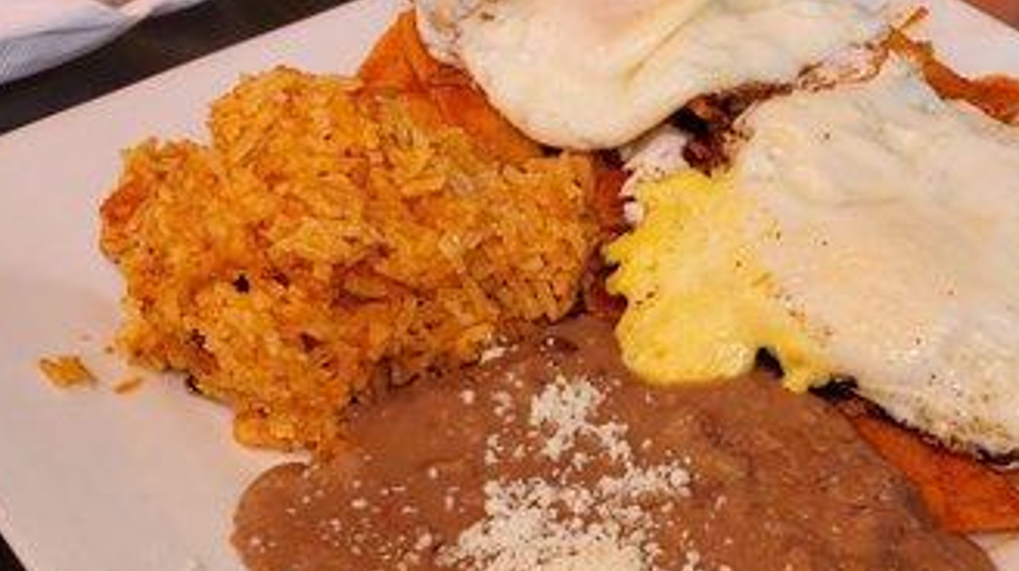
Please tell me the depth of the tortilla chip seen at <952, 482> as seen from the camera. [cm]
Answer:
32.2
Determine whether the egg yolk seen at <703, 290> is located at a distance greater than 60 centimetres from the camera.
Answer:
No
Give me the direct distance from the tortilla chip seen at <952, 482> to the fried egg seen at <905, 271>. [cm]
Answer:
3.9
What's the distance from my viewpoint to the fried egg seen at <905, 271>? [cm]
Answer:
32.4
